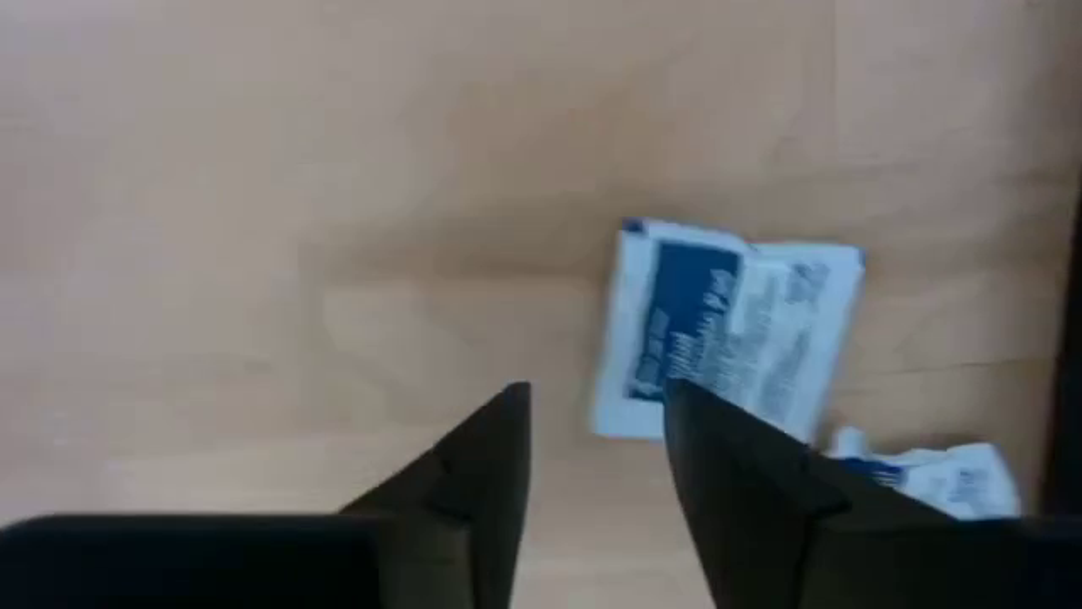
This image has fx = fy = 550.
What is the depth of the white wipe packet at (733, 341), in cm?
11.4
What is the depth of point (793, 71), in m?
0.100
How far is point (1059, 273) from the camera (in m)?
0.108
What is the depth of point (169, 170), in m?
0.111
